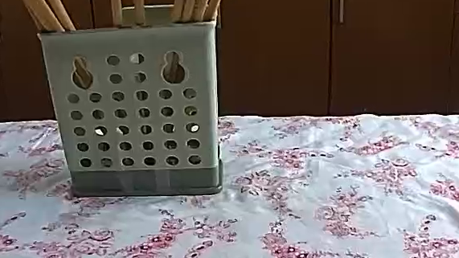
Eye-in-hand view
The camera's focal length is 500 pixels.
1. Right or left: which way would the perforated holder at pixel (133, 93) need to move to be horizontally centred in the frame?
right
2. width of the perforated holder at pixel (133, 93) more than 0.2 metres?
no
